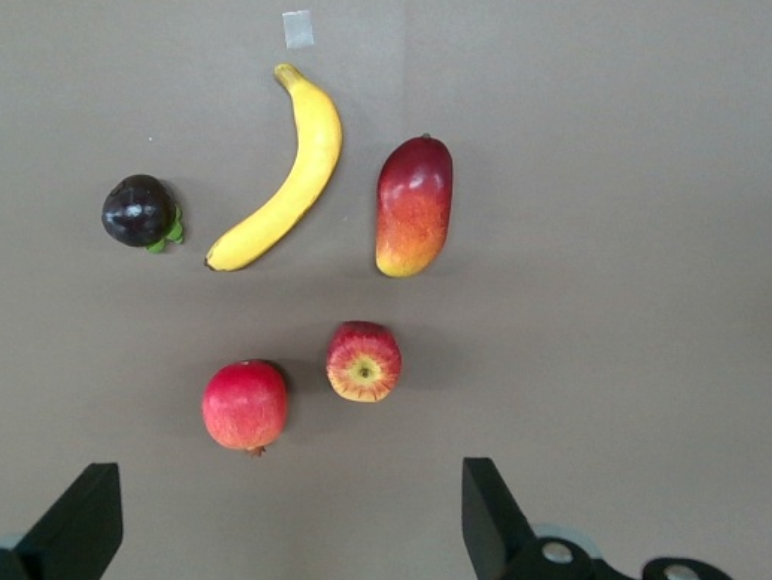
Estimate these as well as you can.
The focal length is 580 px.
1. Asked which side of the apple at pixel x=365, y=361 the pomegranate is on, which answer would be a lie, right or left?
right
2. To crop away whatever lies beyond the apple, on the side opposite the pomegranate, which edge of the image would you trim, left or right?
right
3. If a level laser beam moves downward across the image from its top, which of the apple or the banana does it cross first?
the banana
